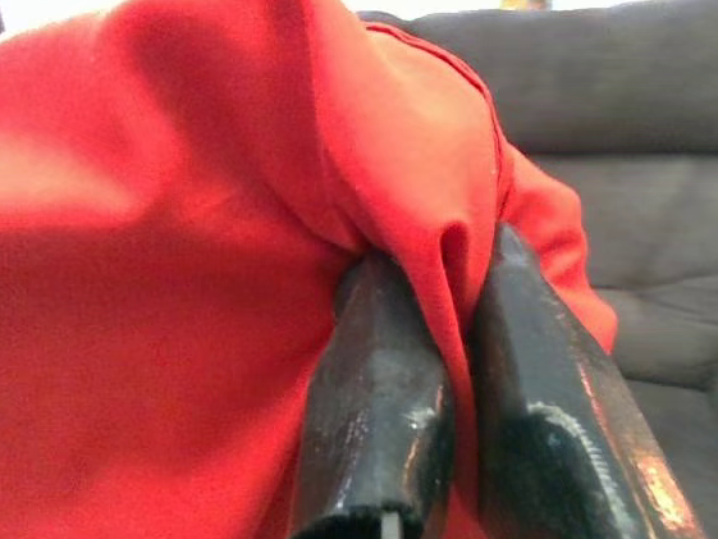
Input: Depth of point x=508, y=324 from the viewer (cm)? Just the number.
Output: 6.1
Input: Depth of point x=314, y=155 from the viewer (cm)? Just the number.
Output: 7.6
Input: Depth of point x=53, y=347 from the viewer (cm)? Just the number.
Output: 9.3
Input: Depth of point x=447, y=145 from the viewer (cm)? Just the number.
Output: 7.2
Input: Depth of point x=411, y=233 from the viewer (cm)? Just the number.
Output: 6.1
Input: Depth of point x=36, y=109 from the viewer (cm)? Just the number.
Output: 9.0
Input: What depth does the camera see point x=15, y=46 at (cm)? Just the number.
Output: 9.2
